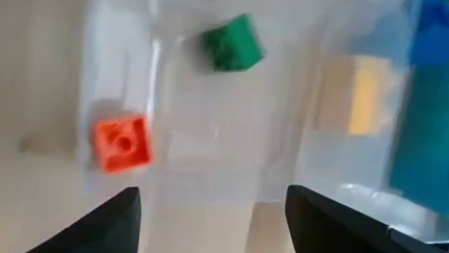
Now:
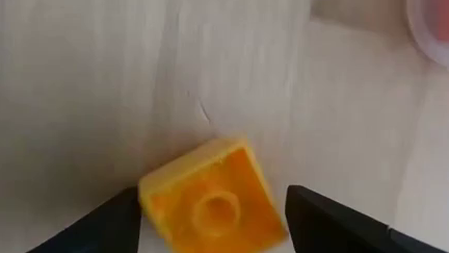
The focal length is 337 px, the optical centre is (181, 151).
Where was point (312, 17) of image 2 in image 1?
[20, 150]
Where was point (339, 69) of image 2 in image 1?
[40, 175]
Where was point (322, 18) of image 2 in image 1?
[27, 150]
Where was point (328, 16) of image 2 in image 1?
[31, 149]
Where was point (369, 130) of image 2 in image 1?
[63, 206]
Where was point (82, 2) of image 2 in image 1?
out of view
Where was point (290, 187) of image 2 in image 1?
on the gripper
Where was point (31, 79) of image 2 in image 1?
out of view
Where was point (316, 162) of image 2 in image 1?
[31, 225]
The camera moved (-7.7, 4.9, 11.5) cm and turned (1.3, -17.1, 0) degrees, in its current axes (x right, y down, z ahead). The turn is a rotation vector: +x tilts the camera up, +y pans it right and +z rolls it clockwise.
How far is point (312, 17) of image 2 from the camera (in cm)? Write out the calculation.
Same point in image 1: (20, 150)
Lens distortion: small
With the camera's turn undone = (20, 150) rotated by (-1.3, 17.1, 0) degrees = (131, 157)
Shift in x = 131 − 312 = -181 px
Pixels from centre = 131 − 181 = -50 px
Depth = (focal length × move right − pixels from centre × move ahead) / shift = (337 × (-7.7) − (-50) × 11.5) / (-181) = (-2594.9 − (-575)) / (-181) = -2019.9 / (-181) = 11.2 cm
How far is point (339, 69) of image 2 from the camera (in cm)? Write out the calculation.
Same point in image 1: (40, 175)
Lens distortion: small
With the camera's turn undone = (40, 175) rotated by (-1.3, 17.1, 0) degrees = (148, 181)
Shift in x = 148 − 339 = -191 px
Pixels from centre = 148 − 181 = -33 px
Depth = (focal length × move right − pixels from centre × move ahead) / shift = (337 × (-7.7) − (-33) × 11.5) / (-191) = (-2594.9 − (-379.5)) / (-191) = -2215.4 / (-191) = 11.6 cm
